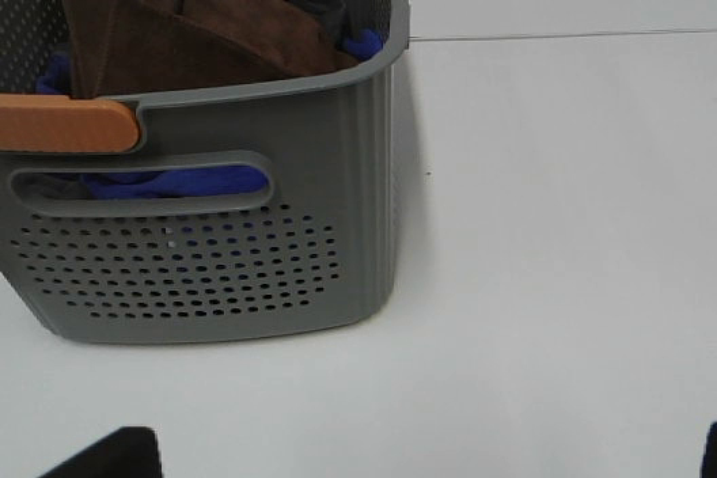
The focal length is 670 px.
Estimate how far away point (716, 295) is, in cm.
47.1
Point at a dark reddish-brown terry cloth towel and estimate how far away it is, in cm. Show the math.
Position in the image: (192, 41)
Edge pixels: (71, 48), (337, 48)
Size in the image = 337 - 71 = 266 px
True size ~ 19.0 cm
Depth = focal length * true size / size in the image = 670 * 19.0 / 266 = 47.9 cm
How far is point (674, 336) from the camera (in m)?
0.448
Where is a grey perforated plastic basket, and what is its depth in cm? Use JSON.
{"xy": [205, 272], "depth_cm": 37.7}
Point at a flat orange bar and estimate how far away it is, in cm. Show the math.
Position in the image: (61, 125)
Edge pixels: (69, 153), (71, 98)
Size in the image = sqrt((71 - 69)**2 + (153 - 98)**2) = 55 px
True size ~ 2.5 cm
Depth = focal length * true size / size in the image = 670 * 2.5 / 55 = 30.5 cm
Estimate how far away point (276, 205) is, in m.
0.347
